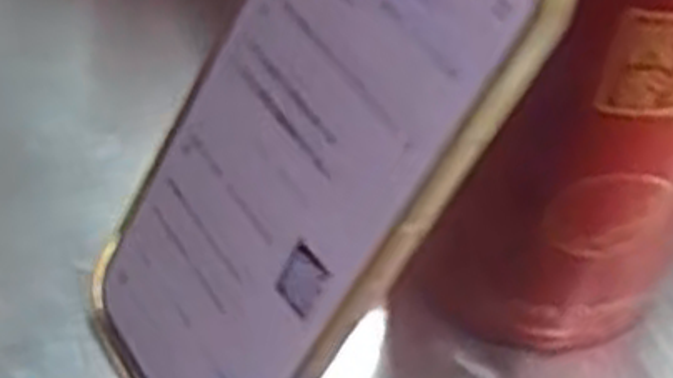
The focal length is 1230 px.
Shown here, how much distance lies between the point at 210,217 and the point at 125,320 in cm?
4.4

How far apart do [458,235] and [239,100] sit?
72mm

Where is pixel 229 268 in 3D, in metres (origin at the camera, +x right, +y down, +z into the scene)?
(-0.027, 0.020, 0.304)

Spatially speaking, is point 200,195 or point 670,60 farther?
point 200,195

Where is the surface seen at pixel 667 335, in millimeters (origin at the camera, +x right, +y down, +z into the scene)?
(92, 41, 354)

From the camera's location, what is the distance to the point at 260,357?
0.965 ft

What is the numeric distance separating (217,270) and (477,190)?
69 millimetres

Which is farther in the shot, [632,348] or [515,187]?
[632,348]

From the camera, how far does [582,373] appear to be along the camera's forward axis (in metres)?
0.345

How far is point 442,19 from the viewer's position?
0.252m

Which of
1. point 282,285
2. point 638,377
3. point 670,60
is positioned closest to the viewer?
point 670,60

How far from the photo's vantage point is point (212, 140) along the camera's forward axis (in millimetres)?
310

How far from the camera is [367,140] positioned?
0.269 metres

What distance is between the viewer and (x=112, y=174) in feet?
1.278

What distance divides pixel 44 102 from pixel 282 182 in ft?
0.519

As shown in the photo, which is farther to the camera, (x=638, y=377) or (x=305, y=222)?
(x=638, y=377)

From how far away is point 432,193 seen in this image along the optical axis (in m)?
0.259

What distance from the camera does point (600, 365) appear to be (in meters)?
0.346

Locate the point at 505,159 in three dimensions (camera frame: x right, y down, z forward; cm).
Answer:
(4.2, -0.7, 30.8)

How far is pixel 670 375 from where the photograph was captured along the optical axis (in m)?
0.346

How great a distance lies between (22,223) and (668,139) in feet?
0.631

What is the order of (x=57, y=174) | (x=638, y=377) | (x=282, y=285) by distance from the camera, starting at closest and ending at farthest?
(x=282, y=285) < (x=638, y=377) < (x=57, y=174)

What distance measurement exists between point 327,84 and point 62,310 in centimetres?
11.5
